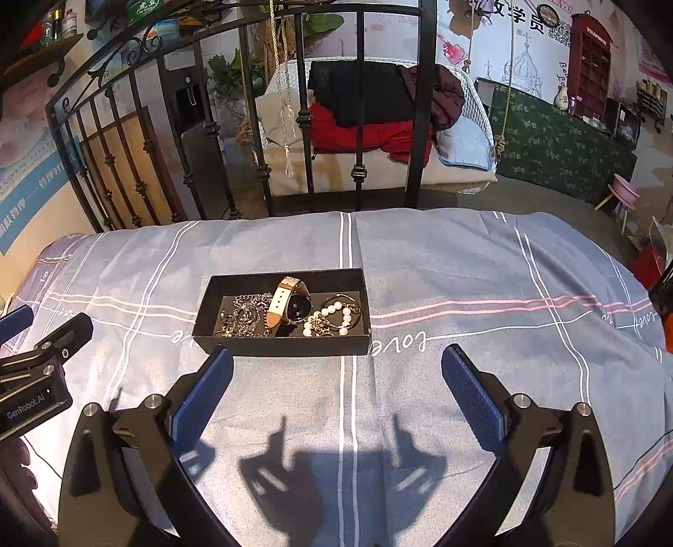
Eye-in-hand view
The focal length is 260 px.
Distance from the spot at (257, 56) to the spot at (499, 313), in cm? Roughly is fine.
208
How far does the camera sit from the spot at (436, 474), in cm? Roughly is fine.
17
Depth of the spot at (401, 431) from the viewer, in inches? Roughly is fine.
8
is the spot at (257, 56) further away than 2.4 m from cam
no
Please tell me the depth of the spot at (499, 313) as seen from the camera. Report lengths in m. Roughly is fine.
0.28
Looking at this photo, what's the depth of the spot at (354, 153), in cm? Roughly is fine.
99
